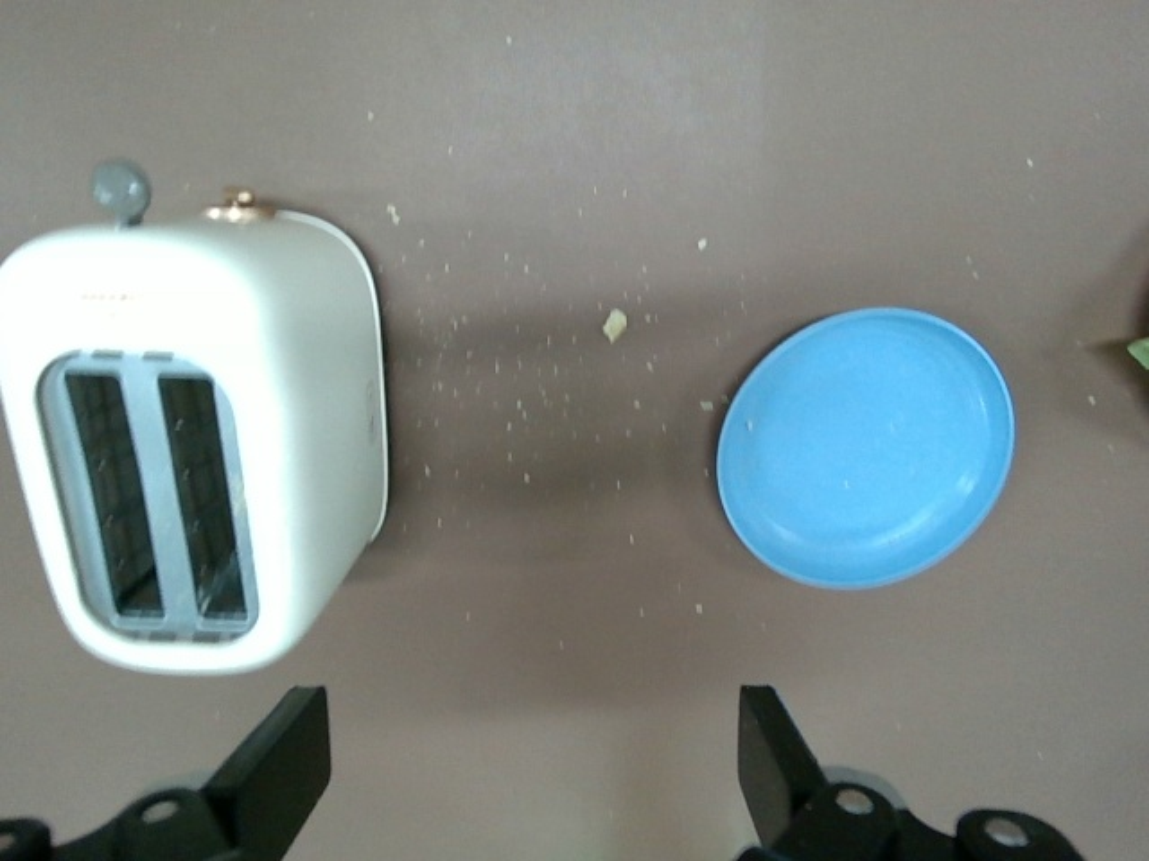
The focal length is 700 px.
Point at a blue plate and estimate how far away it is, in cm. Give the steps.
Location: (868, 440)
Endpoints: (730, 515), (1003, 379)
Size in the image = sqrt((1003 - 730)^2 + (515 - 379)^2) = 305 px
True size ≈ 19.8 cm
Distance = focal length * true size / size in the image = 700 * 19.8 / 305 = 45.4 cm
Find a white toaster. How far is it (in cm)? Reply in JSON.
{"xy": [192, 363], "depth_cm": 30.5}
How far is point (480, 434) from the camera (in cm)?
48.5
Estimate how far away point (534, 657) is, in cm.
54.6
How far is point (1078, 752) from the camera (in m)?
0.58
